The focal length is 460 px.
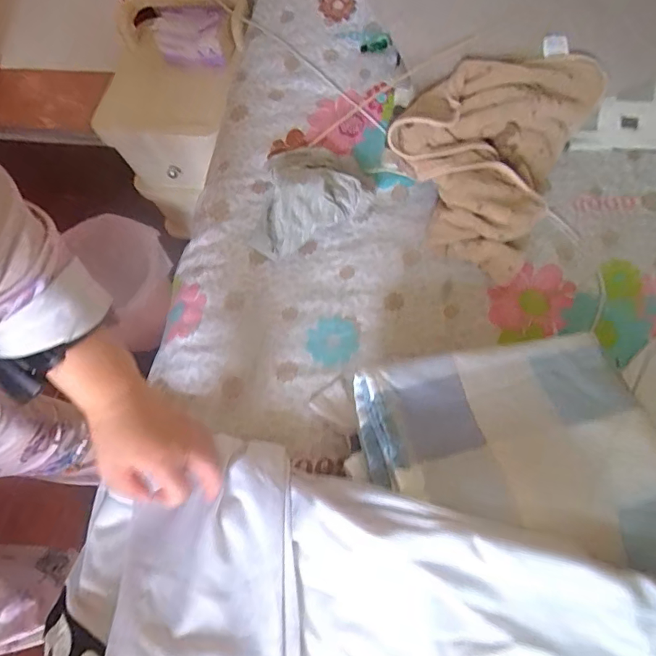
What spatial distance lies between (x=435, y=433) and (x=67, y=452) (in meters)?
0.58

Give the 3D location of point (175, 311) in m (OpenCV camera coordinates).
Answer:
(-0.198, -0.021, 0.598)

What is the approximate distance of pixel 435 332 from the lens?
0.56 meters

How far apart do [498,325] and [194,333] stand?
1.242ft

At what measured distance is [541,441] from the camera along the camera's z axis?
430 mm

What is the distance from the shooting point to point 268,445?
1.621 feet

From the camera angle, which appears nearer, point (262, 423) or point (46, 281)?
point (46, 281)

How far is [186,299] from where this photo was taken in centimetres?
60.0

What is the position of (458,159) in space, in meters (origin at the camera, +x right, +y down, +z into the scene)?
(0.169, -0.219, 0.596)

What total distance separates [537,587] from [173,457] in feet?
1.02

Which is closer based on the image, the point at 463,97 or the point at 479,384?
the point at 479,384

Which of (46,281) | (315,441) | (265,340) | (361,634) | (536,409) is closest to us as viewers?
(46,281)

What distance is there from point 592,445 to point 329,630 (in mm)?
291

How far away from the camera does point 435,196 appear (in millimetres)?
649

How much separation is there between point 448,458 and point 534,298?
0.28 meters

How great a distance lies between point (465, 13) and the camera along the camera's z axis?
955mm

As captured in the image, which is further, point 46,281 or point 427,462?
point 427,462

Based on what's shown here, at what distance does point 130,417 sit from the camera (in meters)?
0.39

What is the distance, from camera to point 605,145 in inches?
27.18

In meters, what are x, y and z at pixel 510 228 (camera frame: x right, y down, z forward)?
(0.227, -0.124, 0.572)

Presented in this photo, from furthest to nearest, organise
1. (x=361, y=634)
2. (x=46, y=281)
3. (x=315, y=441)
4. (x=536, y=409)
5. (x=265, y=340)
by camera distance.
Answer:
(x=265, y=340), (x=315, y=441), (x=536, y=409), (x=361, y=634), (x=46, y=281)

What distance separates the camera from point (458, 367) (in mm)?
465

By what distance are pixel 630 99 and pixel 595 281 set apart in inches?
12.58
